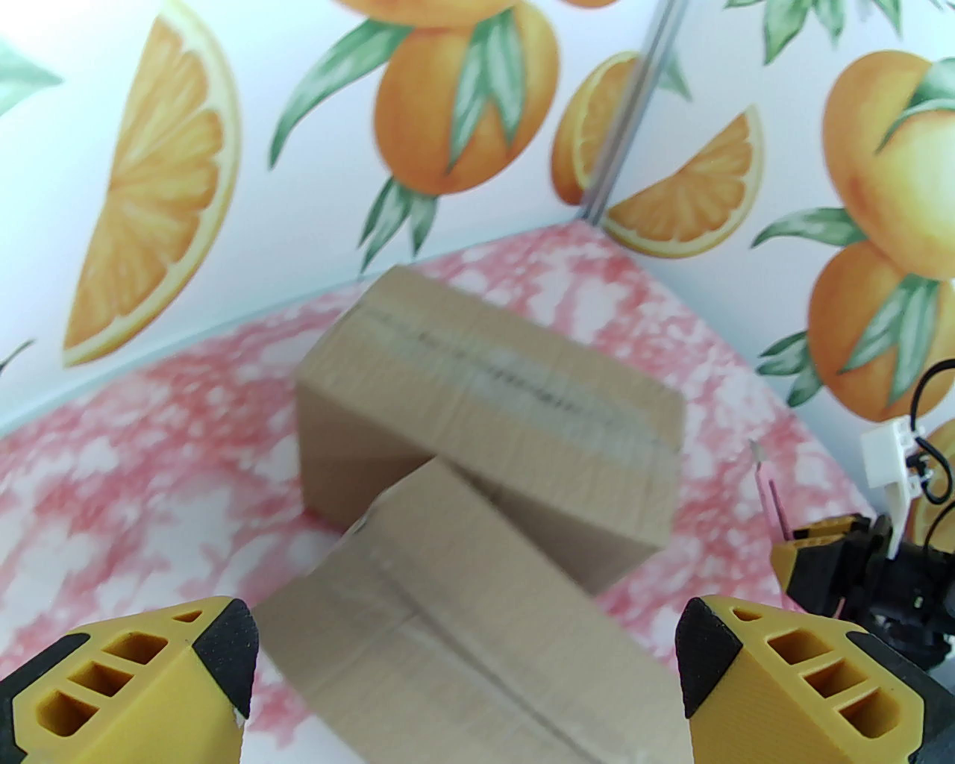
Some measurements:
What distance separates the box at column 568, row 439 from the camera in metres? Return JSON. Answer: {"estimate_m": 0.284}
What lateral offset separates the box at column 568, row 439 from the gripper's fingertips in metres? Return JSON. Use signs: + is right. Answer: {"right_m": 0.073}
